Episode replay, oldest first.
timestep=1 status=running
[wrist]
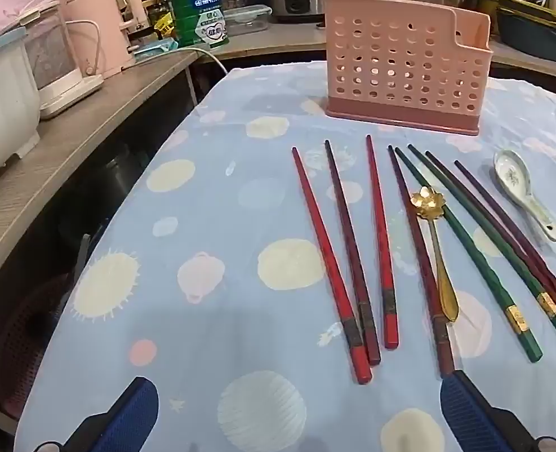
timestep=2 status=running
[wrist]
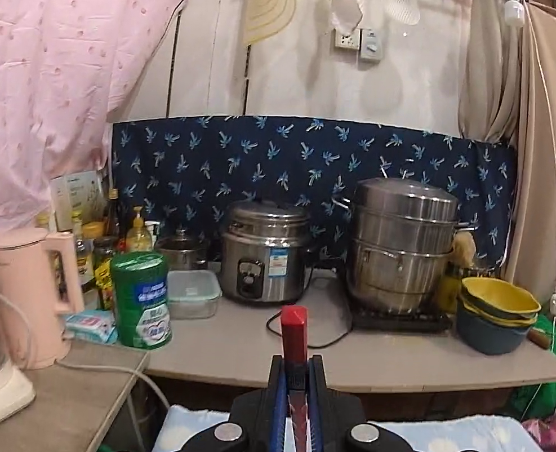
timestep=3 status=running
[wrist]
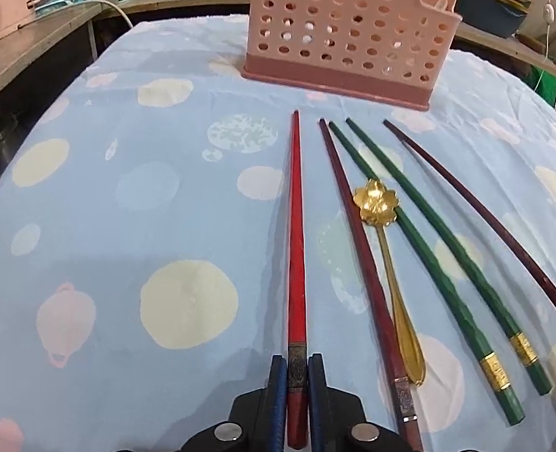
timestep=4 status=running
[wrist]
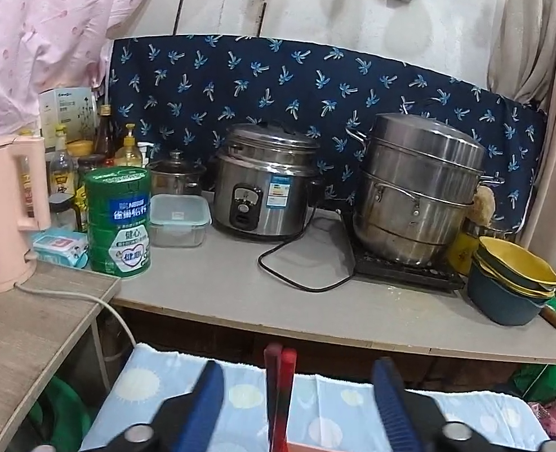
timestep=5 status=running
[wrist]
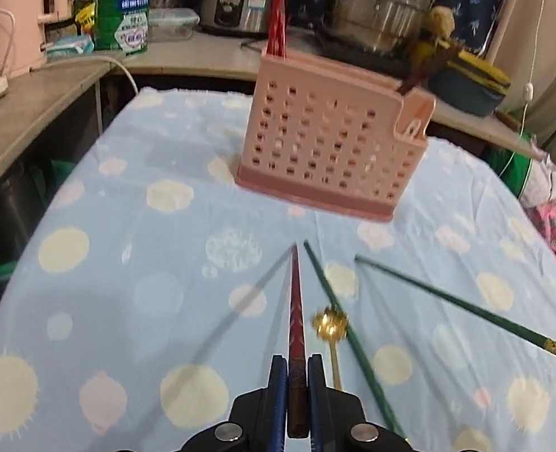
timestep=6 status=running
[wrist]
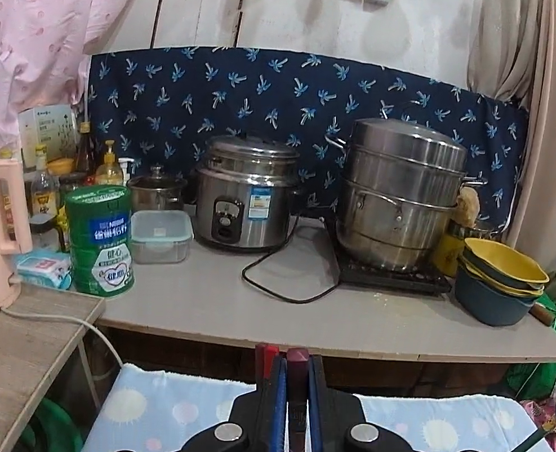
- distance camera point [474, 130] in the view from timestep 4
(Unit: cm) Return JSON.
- {"answer_cm": 95.4}
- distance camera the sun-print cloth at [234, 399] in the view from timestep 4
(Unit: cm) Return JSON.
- {"answer_cm": 40.2}
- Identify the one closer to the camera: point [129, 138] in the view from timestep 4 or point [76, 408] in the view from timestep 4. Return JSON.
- {"answer": "point [76, 408] in the view from timestep 4"}
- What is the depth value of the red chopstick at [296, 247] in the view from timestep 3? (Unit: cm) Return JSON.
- {"answer_cm": 17.0}
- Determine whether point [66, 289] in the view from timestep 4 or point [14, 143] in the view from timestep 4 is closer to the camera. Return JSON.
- {"answer": "point [14, 143] in the view from timestep 4"}
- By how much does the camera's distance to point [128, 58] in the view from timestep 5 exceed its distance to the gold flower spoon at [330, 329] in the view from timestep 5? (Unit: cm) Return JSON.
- {"answer_cm": 37.6}
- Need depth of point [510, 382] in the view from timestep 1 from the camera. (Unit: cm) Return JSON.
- {"answer_cm": 14.7}
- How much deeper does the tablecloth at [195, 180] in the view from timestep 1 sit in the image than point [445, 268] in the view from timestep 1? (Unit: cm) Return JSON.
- {"answer_cm": 11.1}
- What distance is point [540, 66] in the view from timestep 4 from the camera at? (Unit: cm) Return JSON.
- {"answer_cm": 80.9}
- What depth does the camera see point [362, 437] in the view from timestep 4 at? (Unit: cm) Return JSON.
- {"answer_cm": 37.1}
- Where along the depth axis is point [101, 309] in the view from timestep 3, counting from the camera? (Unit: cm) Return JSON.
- {"answer_cm": 14.7}
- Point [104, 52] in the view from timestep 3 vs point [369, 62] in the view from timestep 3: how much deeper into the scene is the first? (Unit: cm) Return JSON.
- {"answer_cm": 8.6}
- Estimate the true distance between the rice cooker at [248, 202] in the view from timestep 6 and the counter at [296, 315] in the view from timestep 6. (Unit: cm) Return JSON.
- {"answer_cm": 28.1}
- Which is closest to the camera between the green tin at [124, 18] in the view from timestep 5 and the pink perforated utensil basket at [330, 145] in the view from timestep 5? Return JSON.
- {"answer": "pink perforated utensil basket"}
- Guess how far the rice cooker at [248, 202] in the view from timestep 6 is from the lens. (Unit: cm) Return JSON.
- {"answer_cm": 76.8}
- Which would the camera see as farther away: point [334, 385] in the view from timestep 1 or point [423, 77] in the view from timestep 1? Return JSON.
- {"answer": "point [423, 77] in the view from timestep 1"}
